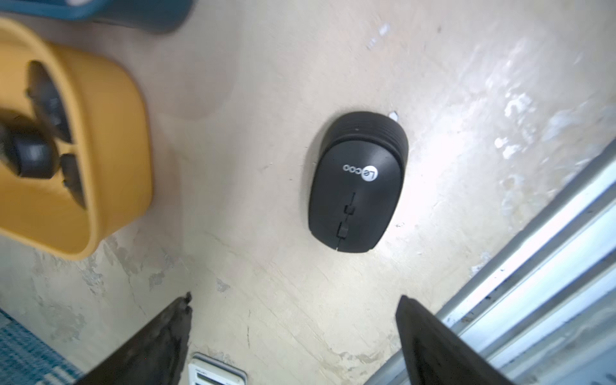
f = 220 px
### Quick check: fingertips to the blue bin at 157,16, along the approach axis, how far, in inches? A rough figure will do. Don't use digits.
Four inches.

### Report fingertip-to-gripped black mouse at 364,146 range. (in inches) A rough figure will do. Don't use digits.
Three inches.

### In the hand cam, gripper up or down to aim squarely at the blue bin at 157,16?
Up.

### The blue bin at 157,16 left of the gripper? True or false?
True.

